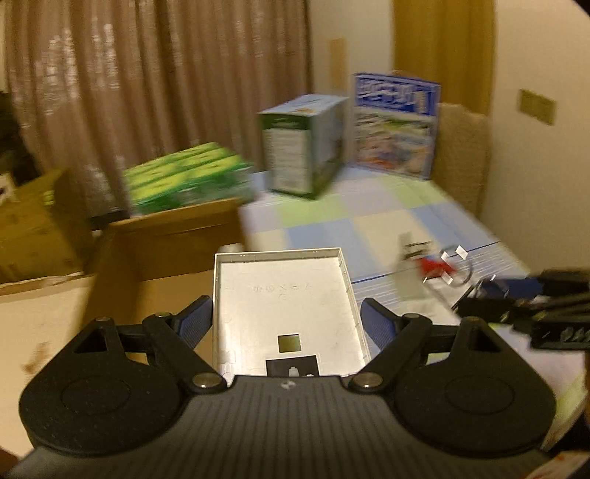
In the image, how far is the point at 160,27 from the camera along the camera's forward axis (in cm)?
99.6

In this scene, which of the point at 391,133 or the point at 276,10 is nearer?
the point at 391,133

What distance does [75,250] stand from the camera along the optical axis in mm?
907

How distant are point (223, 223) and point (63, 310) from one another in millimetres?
802

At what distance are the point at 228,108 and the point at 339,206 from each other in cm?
108.2

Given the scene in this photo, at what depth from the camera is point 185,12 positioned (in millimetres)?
1018

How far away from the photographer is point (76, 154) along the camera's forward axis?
125.2cm

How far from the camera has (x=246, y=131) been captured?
1.468 meters

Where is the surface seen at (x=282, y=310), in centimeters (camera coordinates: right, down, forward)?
(-0.4, 4.3, 15.1)

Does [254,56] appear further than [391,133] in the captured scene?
Yes

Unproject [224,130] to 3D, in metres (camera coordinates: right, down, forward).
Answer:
(-0.362, -0.586, 1.462)

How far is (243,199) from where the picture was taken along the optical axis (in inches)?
24.66

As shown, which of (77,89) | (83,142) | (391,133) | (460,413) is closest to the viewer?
(460,413)

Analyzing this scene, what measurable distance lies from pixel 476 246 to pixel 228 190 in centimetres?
55.0

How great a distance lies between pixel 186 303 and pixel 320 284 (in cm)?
31.6

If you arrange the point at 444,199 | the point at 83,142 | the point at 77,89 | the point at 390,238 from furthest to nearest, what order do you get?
the point at 83,142 → the point at 77,89 → the point at 444,199 → the point at 390,238

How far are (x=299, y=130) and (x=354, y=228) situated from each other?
0.233 meters

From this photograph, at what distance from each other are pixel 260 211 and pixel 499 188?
958mm

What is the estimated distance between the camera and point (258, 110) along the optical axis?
140.5 cm

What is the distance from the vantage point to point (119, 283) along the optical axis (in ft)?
1.160

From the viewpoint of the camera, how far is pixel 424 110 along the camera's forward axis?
1.957 ft

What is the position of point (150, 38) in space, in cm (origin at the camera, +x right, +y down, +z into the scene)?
(-69.5, -98.4, 99.3)
